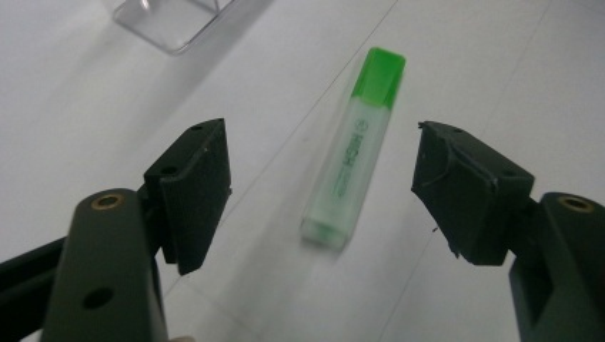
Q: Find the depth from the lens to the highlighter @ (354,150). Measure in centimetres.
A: around 16.1 centimetres
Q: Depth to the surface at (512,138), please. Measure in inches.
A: around 7.2 inches
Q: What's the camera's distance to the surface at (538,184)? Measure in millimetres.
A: around 172 millimetres
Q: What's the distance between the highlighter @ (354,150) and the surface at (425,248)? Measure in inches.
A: around 2.4 inches
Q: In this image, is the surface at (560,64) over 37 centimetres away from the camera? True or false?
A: false
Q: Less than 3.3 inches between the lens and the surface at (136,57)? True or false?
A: false
